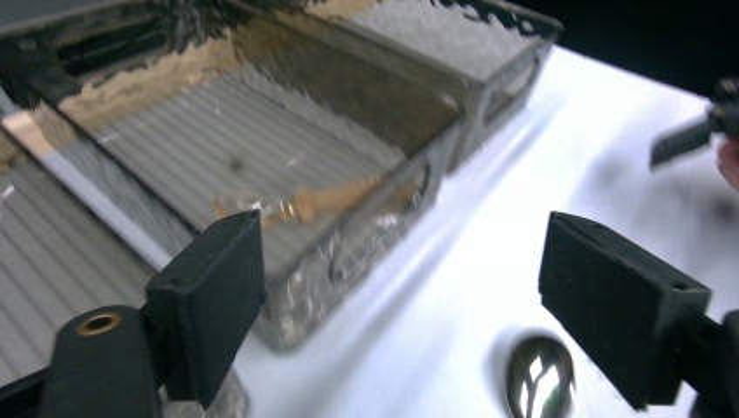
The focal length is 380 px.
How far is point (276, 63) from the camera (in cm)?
30.2
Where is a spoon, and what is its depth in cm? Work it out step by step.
Position in the image: (539, 373)
Edges: (506, 377), (574, 377)
Size in pixels = 574 - 506 = 68 px
Real size ≈ 3.4 cm
Depth = focal length · real size / size in pixels = 380 · 3.4 / 68 = 19.0 cm
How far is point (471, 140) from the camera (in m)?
0.274
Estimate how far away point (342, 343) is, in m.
0.200
